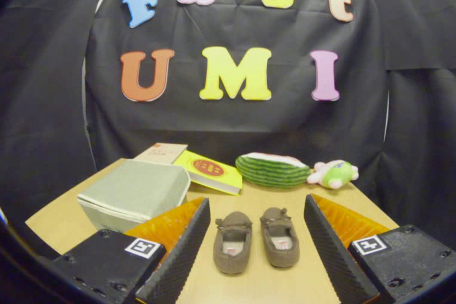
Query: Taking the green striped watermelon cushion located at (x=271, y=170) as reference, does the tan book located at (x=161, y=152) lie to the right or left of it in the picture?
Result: Left.
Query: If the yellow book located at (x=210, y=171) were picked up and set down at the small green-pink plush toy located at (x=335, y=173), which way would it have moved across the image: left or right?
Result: Right.
